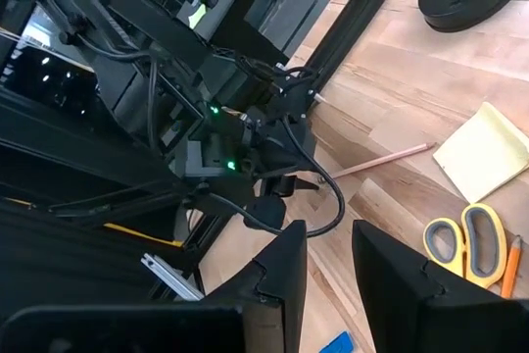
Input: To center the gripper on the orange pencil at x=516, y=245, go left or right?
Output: right
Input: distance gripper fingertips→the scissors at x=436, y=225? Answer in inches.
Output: approx. 9.6 in
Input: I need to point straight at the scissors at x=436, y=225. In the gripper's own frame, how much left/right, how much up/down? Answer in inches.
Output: 4.8 in right / 4.0 in down
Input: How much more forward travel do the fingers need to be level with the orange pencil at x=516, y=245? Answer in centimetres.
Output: approx. 13.2 cm
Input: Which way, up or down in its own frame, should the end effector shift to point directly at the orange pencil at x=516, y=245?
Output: down
